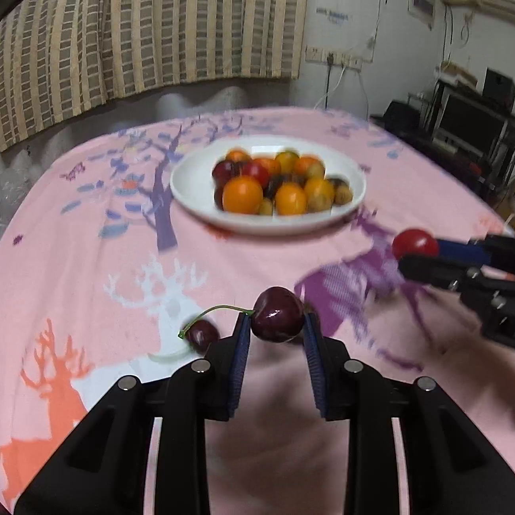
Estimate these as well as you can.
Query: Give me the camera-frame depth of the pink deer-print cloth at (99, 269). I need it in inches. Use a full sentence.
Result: From the viewpoint of this photo, the pink deer-print cloth at (99, 269) is 8.0 inches away.
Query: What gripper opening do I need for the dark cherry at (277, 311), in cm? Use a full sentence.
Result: To fit around the dark cherry at (277, 311), the fingers should spread 2.5 centimeters.
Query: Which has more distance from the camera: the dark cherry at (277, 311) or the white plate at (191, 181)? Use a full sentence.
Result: As for the white plate at (191, 181) and the dark cherry at (277, 311), the farther away is the white plate.
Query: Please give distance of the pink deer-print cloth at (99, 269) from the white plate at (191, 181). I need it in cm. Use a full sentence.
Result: The segment joining the pink deer-print cloth at (99, 269) and the white plate at (191, 181) has a length of 16.6 centimeters.
